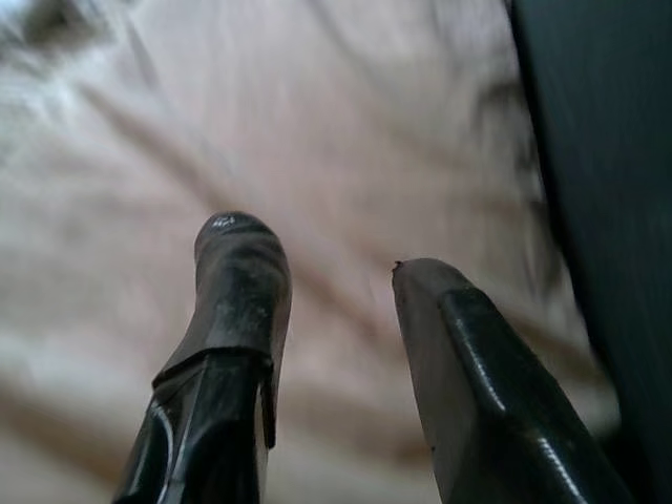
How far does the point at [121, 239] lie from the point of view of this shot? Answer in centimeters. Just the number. 22.0
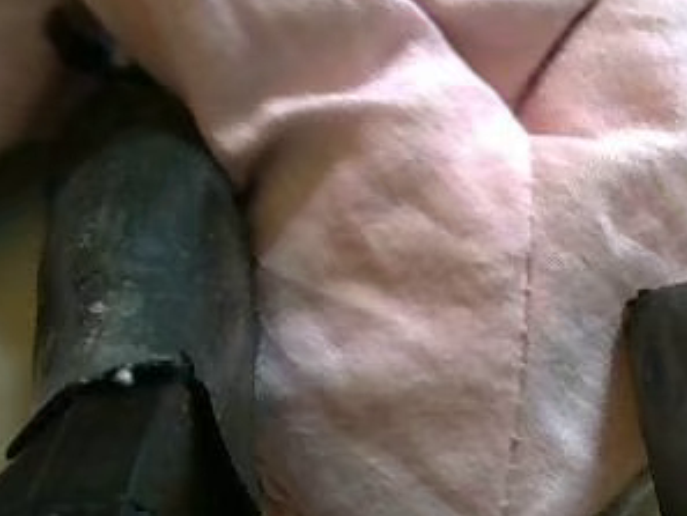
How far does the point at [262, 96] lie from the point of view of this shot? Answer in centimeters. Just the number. 9.7
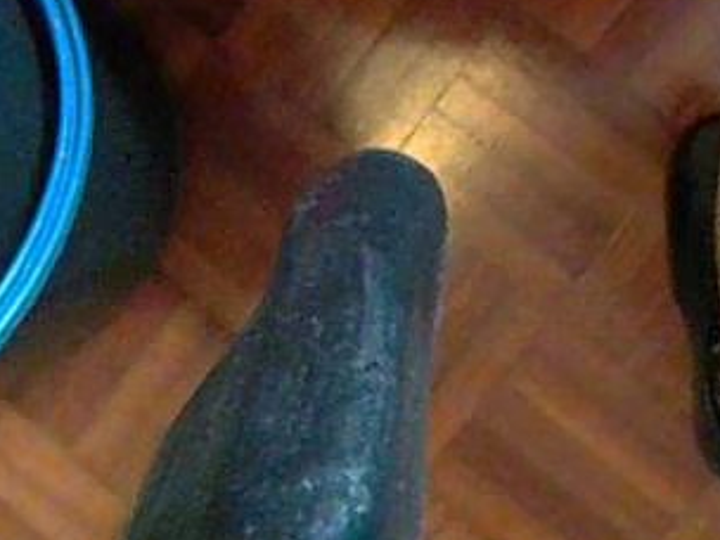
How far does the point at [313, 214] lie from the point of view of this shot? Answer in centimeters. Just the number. 8.5
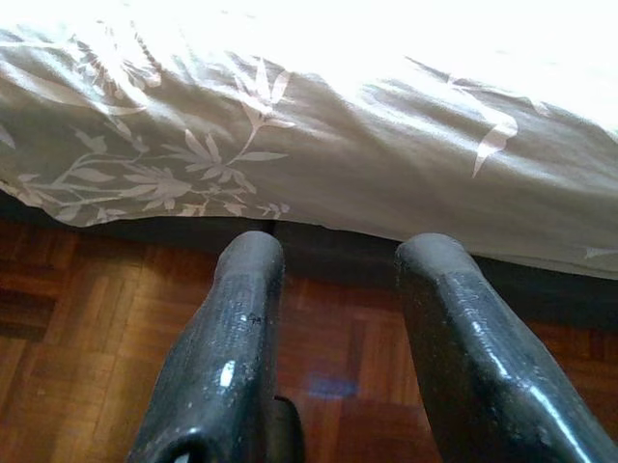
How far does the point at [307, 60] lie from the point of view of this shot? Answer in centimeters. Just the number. 32.3
